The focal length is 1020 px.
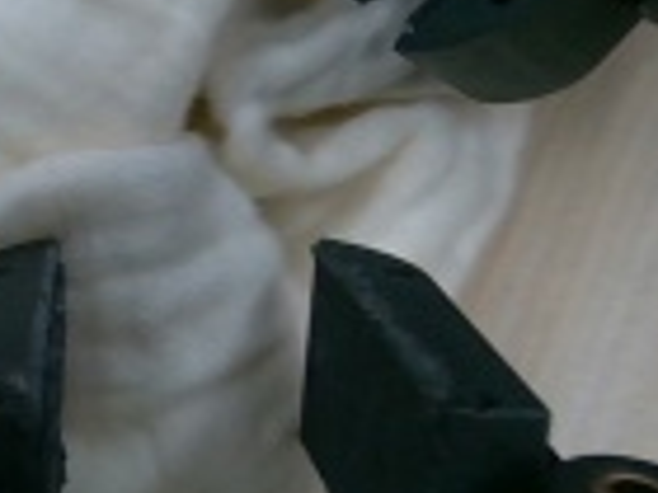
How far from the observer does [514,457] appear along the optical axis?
0.073m

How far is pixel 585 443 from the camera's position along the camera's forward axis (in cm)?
13.3

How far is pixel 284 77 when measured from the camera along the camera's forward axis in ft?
0.397

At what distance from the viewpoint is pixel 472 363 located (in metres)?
0.079

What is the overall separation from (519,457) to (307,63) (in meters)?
0.063

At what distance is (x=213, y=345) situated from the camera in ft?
0.326

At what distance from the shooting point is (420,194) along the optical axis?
0.135 meters

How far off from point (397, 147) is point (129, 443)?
0.191 ft

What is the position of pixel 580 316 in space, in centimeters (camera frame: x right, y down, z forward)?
(3.1, 0.9, 14.2)

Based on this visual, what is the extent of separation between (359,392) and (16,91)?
0.039 meters

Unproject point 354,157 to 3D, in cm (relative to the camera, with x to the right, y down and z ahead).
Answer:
(0.3, -1.1, 13.2)

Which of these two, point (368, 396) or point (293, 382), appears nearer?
point (368, 396)

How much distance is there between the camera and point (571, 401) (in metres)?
0.136

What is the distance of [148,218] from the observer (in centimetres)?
9.4

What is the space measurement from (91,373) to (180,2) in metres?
0.036

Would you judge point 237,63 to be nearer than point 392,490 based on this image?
No

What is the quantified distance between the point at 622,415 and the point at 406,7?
5.7 cm

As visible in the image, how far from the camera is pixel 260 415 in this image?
0.343ft

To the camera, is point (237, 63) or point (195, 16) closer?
point (195, 16)

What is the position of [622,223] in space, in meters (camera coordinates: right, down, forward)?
(0.038, -0.003, 0.150)

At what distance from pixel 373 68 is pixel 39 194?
0.056 metres
